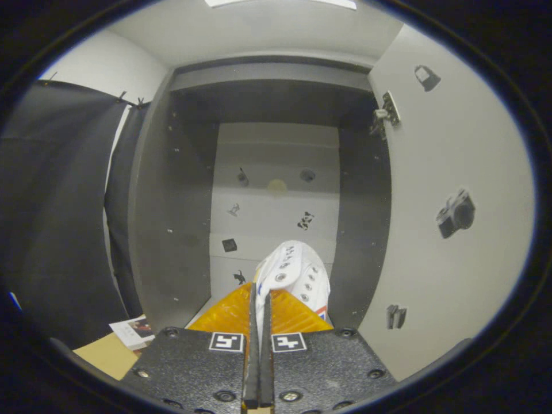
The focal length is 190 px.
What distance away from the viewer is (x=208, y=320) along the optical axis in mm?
81

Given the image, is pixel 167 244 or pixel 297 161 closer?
pixel 167 244

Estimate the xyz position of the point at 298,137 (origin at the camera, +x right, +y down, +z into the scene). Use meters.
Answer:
(0.066, -0.222, 0.484)

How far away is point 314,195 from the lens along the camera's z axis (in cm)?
48.1

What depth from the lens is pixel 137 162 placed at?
20.1 cm

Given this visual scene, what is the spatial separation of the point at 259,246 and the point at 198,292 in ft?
0.708

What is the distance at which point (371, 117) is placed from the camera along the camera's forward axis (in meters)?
0.255

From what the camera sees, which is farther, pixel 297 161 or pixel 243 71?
pixel 297 161

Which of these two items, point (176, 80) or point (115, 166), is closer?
point (176, 80)

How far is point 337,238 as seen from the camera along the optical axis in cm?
46.1

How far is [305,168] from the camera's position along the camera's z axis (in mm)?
484

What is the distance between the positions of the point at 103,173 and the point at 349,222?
3.585 feet

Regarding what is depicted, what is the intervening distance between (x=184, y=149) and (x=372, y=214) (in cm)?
37.6

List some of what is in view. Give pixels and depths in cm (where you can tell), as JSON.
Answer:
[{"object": "shoe cabinet", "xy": [172, 230], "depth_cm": 30.1}, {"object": "ceiling light strip", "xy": [221, 2]}, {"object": "open cabinet door", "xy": [448, 172]}]

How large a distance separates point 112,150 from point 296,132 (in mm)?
962

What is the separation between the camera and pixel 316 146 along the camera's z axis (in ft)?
1.587

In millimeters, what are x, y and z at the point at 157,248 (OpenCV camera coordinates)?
(-194, 80, 254)

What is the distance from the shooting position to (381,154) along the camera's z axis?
243mm
